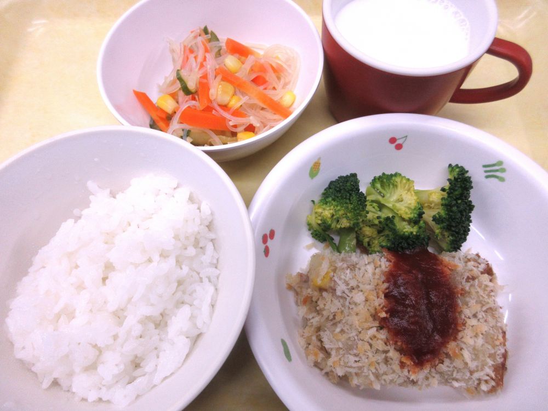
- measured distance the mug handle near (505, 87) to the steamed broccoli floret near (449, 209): 5.9 cm
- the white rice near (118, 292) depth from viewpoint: 14.4 cm
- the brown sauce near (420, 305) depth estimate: 16.0 cm
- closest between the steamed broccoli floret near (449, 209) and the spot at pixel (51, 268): the spot at pixel (51, 268)
